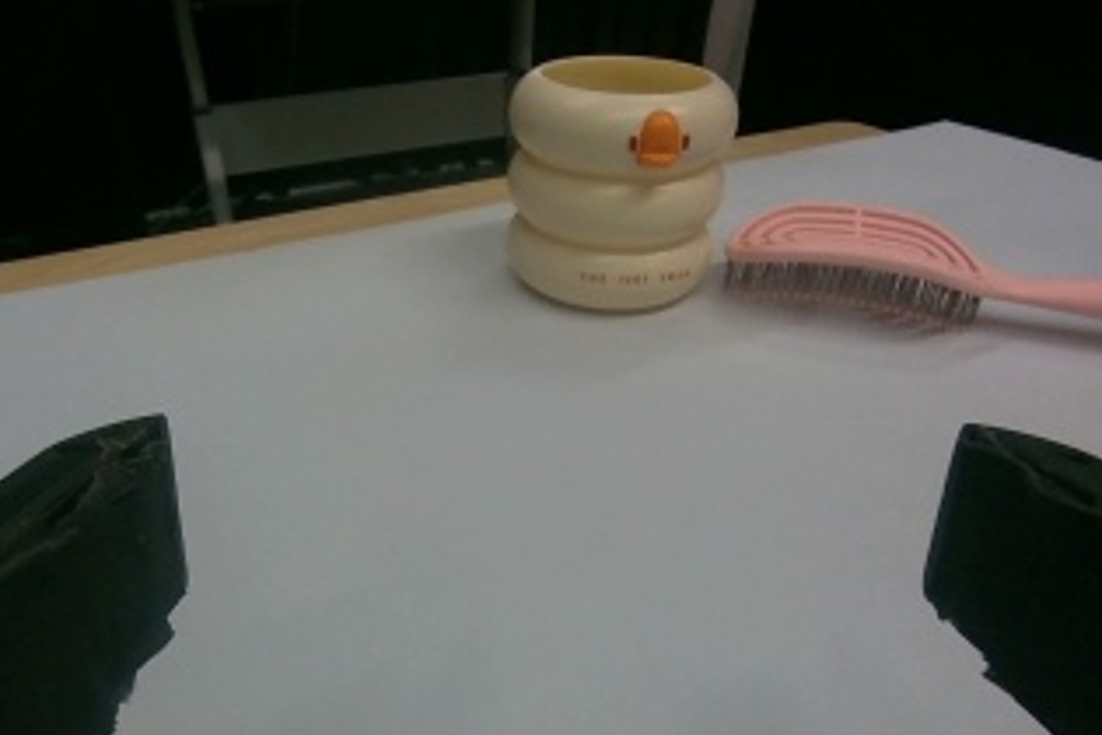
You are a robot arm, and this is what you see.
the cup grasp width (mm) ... 98
